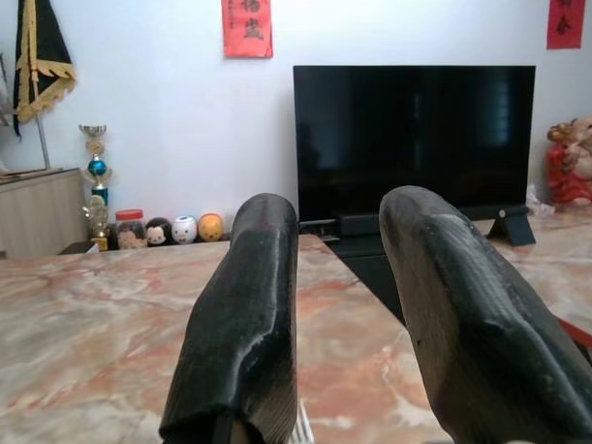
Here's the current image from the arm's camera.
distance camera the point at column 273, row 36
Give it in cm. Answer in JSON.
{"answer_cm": 155.3}

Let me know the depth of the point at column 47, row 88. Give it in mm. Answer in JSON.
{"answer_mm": 1424}

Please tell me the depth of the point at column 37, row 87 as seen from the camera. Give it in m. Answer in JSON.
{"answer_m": 1.411}

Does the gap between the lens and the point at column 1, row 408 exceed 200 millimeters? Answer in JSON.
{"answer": true}

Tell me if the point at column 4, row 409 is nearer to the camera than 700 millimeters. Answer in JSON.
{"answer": true}

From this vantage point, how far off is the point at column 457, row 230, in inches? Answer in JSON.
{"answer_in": 2.8}

